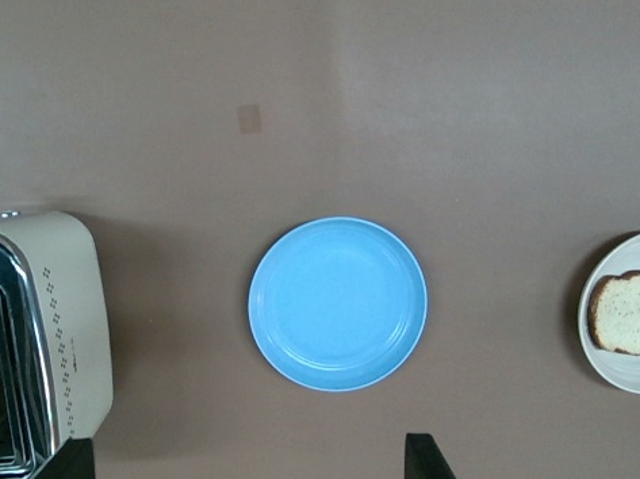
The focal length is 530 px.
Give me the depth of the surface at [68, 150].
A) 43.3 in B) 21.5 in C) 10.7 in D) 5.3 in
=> B) 21.5 in
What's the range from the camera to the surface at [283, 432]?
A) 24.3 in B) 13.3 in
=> A) 24.3 in
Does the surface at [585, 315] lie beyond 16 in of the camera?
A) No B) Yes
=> B) Yes
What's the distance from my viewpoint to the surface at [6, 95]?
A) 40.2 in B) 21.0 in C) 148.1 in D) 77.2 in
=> B) 21.0 in
